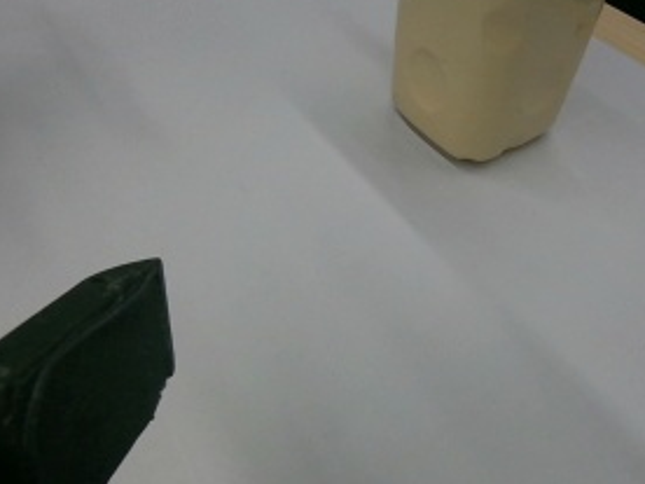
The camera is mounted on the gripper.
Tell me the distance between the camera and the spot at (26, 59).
35.7 centimetres
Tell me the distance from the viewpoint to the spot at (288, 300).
23.0 centimetres
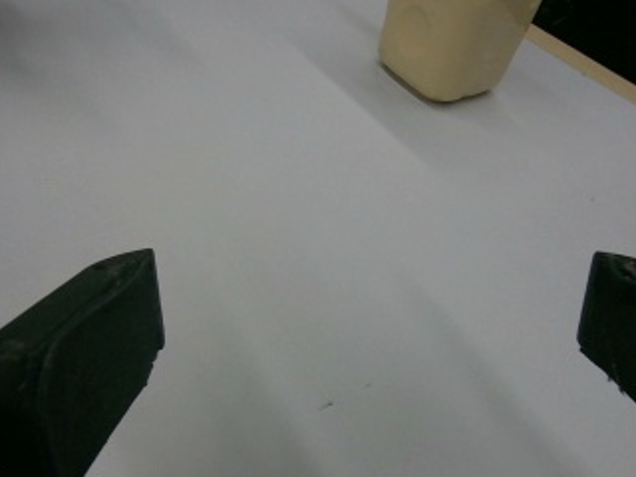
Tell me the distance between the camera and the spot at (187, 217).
21.8 centimetres
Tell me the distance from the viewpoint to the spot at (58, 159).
23.1 centimetres
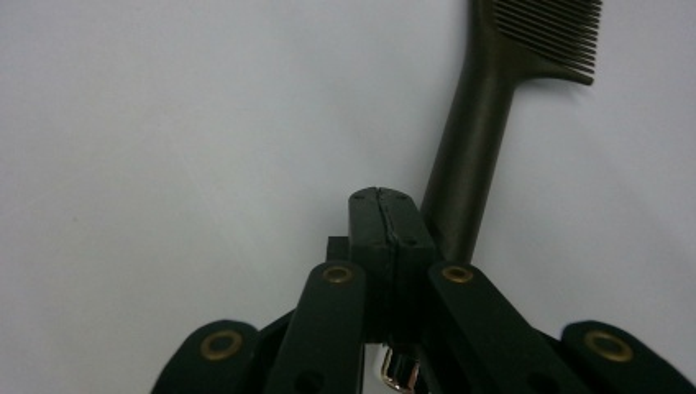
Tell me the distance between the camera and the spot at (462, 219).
10.7 centimetres
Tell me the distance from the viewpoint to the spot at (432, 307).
6.8 centimetres
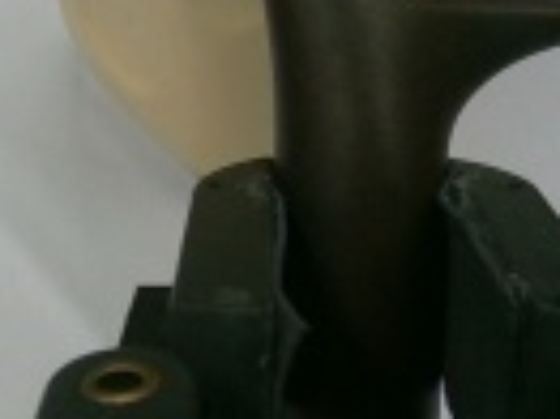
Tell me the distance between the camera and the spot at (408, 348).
9.3 centimetres
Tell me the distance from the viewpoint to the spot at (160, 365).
7.1 centimetres
